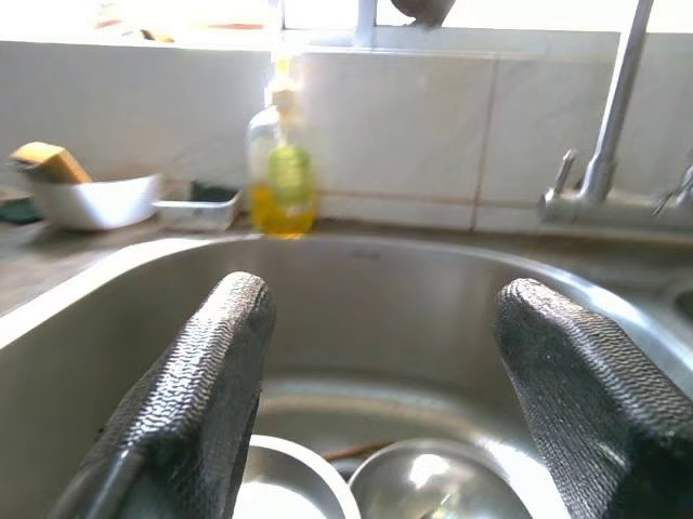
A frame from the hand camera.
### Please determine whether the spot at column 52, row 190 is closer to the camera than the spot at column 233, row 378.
nope

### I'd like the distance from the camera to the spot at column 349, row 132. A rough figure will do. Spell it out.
fifty-one centimetres

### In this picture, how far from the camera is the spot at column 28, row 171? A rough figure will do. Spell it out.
forty-four centimetres

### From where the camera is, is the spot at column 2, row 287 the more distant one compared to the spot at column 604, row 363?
yep

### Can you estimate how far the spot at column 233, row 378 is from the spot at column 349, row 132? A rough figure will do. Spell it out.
forty-seven centimetres

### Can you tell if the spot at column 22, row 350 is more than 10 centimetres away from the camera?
yep

